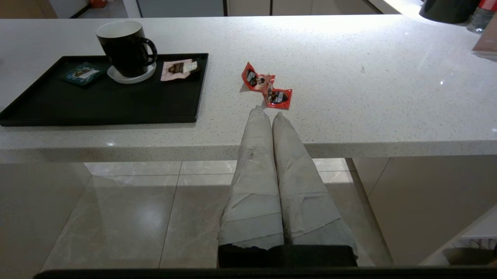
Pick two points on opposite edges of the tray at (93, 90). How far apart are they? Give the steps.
Real size ≈ 35.0 cm
Edges: (23, 92), (202, 88)
Size in the image = sqrt((202 - 23)^2 + (92 - 88)^2) = 179 px
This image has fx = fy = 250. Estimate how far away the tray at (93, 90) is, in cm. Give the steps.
Distance = focal length * real size / size in the image = 250 * 35.0 / 179 = 48.9 cm
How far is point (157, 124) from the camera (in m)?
0.442
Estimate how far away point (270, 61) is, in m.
0.591
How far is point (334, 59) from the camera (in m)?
0.597
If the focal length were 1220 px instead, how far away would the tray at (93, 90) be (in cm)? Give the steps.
Distance = focal length * real size / size in the image = 1220 * 35.0 / 179 = 238.5 cm
